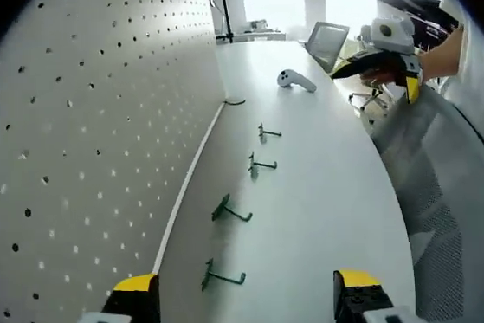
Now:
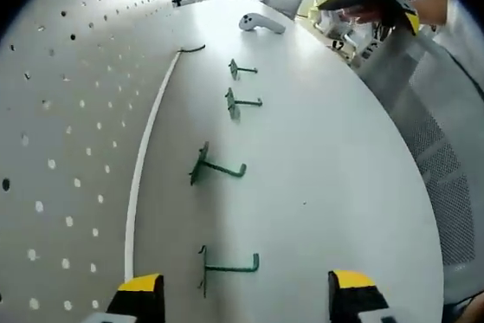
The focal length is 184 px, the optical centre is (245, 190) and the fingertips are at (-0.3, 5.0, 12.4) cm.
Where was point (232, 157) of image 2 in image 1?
[245, 207]
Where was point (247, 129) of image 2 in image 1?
[260, 187]
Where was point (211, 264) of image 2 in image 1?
[213, 272]
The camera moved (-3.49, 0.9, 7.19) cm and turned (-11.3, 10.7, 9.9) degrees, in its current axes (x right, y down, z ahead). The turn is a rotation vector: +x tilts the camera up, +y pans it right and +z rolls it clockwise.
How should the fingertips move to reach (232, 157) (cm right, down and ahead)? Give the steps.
Same point in image 1: (245, 207)
Lens distortion: small
Without the rotation = (245, 207) rotated by (11.3, -10.7, -9.9) degrees = (210, 173)
Shift in x = 210 - 232 = -22 px
Pixels from centre = 210 - 245 = -35 px
Depth = (focal length * move right - pixels from centre * move ahead) / shift = (184 * (-3.49) - (-35) * 7.19) / (-22) = (-642.16 - (-251.65)) / (-22) = -390.51 / (-22) = 17.8 cm
Right of the camera = (x - centre x) * depth / focal length = (232 - 245) * 17.8 / 184 = -1.3 cm
Down from the camera = (y - centre y) * depth / focal length = (157 - 190) * 17.8 / 184 = -3.2 cm
From the fingertips = (right, down, depth) - fingertips = (-1.3, -3.2, 17.8) - (-0.3, 5.0, 12.4) = (-1.0, -8.2, 5.4) cm
Between the fingers? no
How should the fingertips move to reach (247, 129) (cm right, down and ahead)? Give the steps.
Same point in image 1: (260, 187)
Lens distortion: small
Without the rotation = (260, 187) rotated by (11.3, -10.7, -9.9) degrees = (222, 151)
Shift in x = 222 - 247 = -25 px
Pixels from centre = 222 - 245 = -23 px
Depth = (focal length * move right - pixels from centre * move ahead) / shift = (184 * (-3.49) - (-23) * 7.19) / (-25) = (-642.16 - (-165.37)) / (-25) = -476.79 / (-25) = 19.1 cm
Right of the camera: about 0.2 cm
Down from the camera: about -6.6 cm
From the fingertips = (right, down, depth) - fingertips = (0.2, -6.6, 19.1) - (-0.3, 5.0, 12.4) = (0.5, -11.6, 6.7) cm
Between the fingers? no
